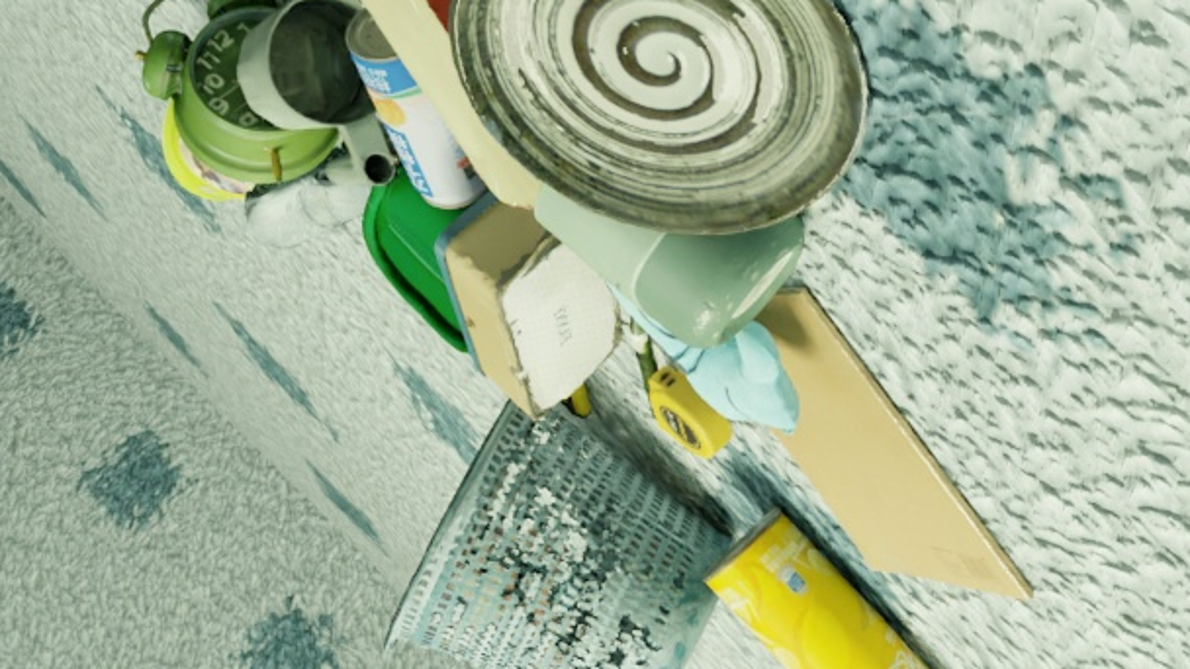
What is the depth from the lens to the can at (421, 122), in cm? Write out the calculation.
Edge pixels: (348, 23), (464, 208)
True size across the line of sight ~ 12.9 cm
Size in the image = sqrt((464 - 348)**2 + (208 - 23)**2) = 218 px
Focal length ~ 1800 px
Depth = focal length * true size / size in the image = 1800 * 12.9 / 218 = 106.5 cm
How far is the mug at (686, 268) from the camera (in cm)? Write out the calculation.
Edge pixels: (533, 211), (803, 244)
True size across the line of sight ~ 13.0 cm
Size in the image = sqrt((803 - 533)**2 + (244 - 211)**2) = 272 px
Depth = focal length * true size / size in the image = 1800 * 13.0 / 272 = 86.0 cm
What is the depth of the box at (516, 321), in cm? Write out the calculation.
Edge pixels: (448, 231), (592, 375)
True size across the line of sight ~ 12.4 cm
Size in the image = sqrt((592 - 448)**2 + (375 - 231)**2) = 204 px
Depth = focal length * true size / size in the image = 1800 * 12.4 / 204 = 109.4 cm
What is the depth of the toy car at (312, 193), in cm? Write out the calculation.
Edge pixels: (252, 237), (385, 141)
True size across the line of sight ~ 11.6 cm
Size in the image = sqrt((385 - 252)**2 + (237 - 141)**2) = 164 px
Depth = focal length * true size / size in the image = 1800 * 11.6 / 164 = 127.3 cm
